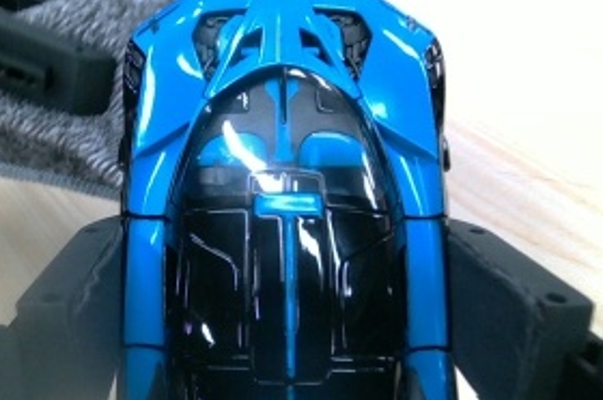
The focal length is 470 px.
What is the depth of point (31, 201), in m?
0.261
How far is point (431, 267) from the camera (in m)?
0.081
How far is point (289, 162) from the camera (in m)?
0.080
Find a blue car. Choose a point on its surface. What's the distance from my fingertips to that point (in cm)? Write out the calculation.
Where the fingertips would meet: pixel (273, 246), depth ≈ 11.2 cm
Blue car: pixel (285, 381), depth ≈ 7.8 cm
Forward = object depth - fingertip depth = 7.8 - 11.2 = -3.4 cm
Right of the fingertips ≈ -0.1 cm
Down from the fingertips ≈ 2.0 cm
Distance = sqrt(forward^2 + right^2 + down^2) = sqrt((-3.4)^2 + (-0.1)^2 + 2.0^2) = 3.9 cm
